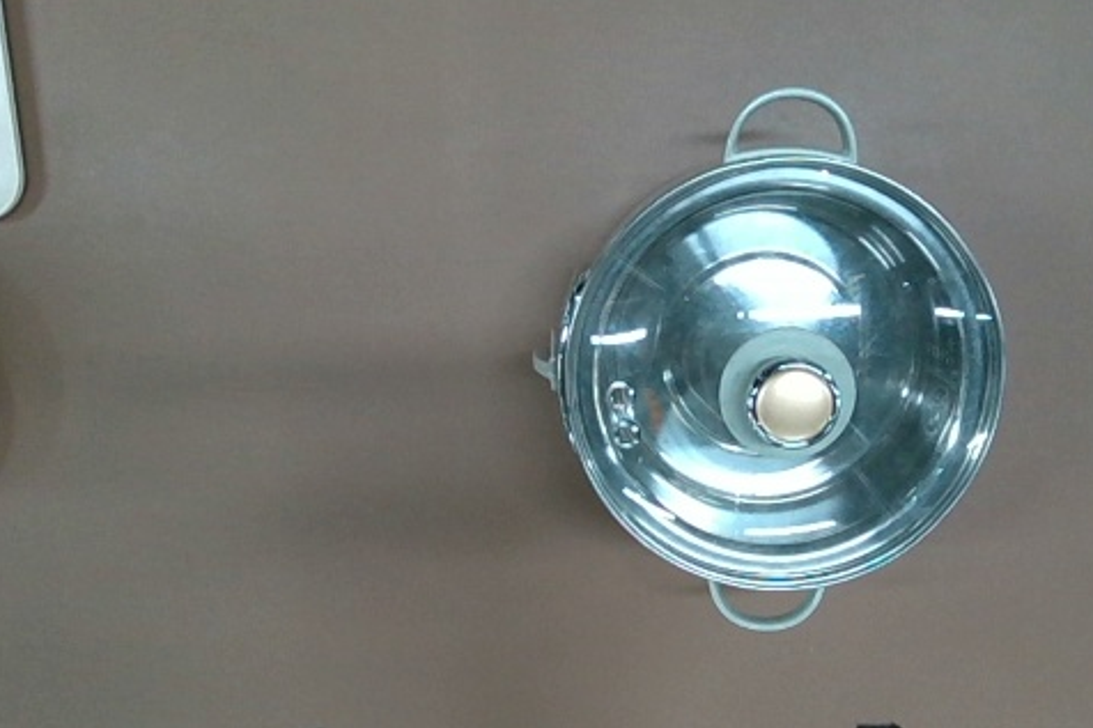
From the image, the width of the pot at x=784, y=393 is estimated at 242 millimeters.
